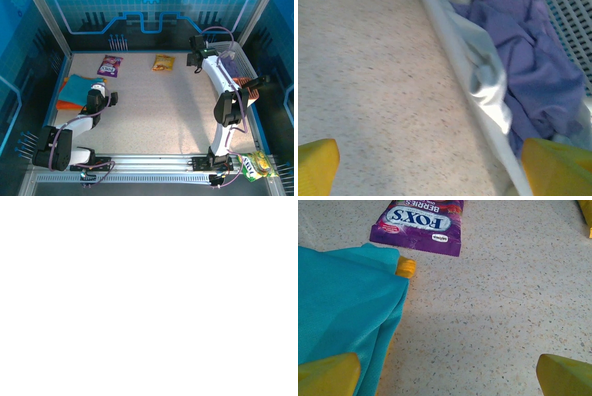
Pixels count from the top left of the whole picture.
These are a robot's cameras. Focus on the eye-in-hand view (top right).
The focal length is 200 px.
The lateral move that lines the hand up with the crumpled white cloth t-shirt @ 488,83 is 5.1 centimeters to the right.
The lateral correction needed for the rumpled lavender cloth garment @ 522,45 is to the right.
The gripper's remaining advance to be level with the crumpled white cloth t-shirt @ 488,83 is 8.4 centimeters.
